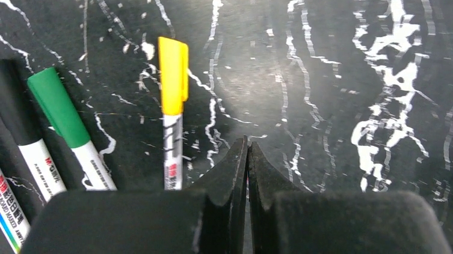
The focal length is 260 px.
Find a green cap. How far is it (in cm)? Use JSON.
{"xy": [45, 84], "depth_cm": 12.1}
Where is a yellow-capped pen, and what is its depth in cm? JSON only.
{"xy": [172, 49], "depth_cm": 13.2}
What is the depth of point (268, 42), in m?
0.156
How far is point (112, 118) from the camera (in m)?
0.145
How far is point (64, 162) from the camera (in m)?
0.146
